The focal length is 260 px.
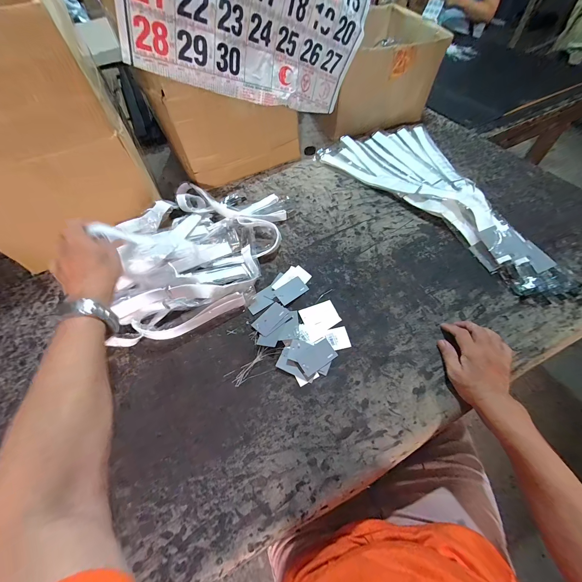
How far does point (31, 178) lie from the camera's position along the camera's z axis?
0.532m

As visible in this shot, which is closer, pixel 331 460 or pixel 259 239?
pixel 331 460

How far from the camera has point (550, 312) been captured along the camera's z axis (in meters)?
0.520

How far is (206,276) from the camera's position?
555mm

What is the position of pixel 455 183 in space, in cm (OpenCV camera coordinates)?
(41.6, -27.2, 64.8)

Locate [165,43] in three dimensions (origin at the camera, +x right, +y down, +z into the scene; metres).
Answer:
(-0.242, -0.477, 0.493)

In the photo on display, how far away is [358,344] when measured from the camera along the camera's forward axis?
488 millimetres

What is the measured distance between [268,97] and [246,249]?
0.390 metres

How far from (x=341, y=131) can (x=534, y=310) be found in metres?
0.728

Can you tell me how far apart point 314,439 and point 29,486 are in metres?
0.331

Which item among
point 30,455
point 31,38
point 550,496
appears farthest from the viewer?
point 31,38

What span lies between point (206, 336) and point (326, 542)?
1.339ft

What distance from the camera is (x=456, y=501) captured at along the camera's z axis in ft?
1.565

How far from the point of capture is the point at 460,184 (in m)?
0.632

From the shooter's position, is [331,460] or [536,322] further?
[536,322]

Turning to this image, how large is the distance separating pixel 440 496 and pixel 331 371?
1.059ft

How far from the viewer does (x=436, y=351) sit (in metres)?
0.474

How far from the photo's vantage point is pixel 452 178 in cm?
67.5

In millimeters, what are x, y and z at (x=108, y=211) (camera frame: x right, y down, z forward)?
(-464, -201, 652)

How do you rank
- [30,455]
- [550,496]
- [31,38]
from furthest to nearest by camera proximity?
1. [31,38]
2. [550,496]
3. [30,455]

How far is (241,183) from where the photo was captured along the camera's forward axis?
0.788 meters

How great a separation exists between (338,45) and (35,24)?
62.3 cm

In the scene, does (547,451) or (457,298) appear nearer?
(547,451)
